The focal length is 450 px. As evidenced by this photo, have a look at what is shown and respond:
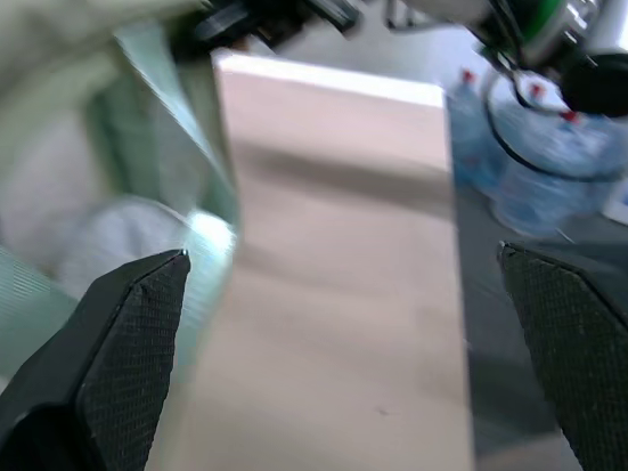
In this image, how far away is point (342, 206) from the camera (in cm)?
36.5

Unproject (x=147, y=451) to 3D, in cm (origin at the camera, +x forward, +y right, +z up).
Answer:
(7.4, -2.8, -3.6)

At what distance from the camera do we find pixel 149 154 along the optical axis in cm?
21.7

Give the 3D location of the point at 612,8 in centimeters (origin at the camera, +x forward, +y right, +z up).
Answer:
(29.7, 19.8, 15.1)

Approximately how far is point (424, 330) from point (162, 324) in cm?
21.0

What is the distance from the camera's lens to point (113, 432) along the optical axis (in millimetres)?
62

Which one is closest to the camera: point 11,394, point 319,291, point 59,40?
point 11,394

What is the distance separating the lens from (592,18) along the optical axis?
0.301 meters

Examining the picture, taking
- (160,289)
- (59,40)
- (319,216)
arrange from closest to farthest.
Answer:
(160,289), (59,40), (319,216)

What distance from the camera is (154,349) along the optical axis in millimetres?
79

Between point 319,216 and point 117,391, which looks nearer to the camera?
point 117,391

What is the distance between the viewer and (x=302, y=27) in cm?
25.7

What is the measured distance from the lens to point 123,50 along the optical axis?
0.586 ft

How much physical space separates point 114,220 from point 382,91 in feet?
1.596

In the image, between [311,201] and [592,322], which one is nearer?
[592,322]

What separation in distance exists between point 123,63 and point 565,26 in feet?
0.932

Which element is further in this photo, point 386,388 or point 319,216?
point 319,216

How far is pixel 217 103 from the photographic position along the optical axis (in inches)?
9.38

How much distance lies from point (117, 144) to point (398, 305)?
0.185 meters

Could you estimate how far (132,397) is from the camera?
0.068 meters

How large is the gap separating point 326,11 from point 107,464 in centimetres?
22.7

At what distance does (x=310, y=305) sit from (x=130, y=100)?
149mm

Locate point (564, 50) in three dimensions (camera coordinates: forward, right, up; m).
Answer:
(0.310, 0.174, 0.128)
